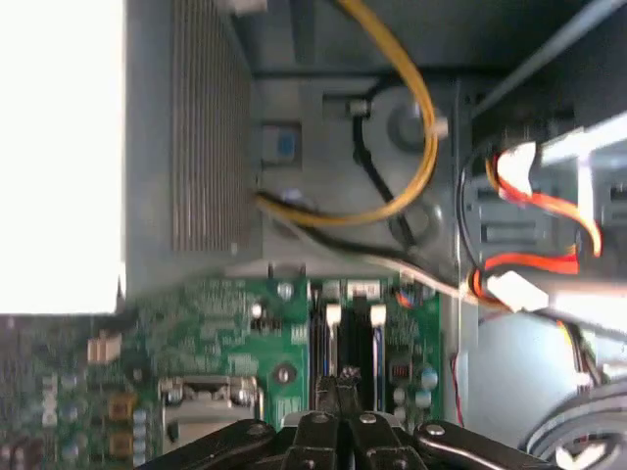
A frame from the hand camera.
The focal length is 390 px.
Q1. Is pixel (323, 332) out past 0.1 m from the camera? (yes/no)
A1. Yes.

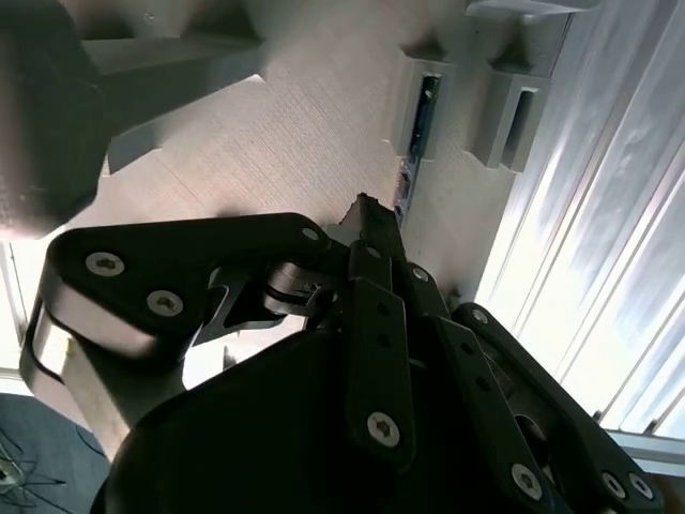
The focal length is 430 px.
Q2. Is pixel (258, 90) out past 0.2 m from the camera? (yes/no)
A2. No.

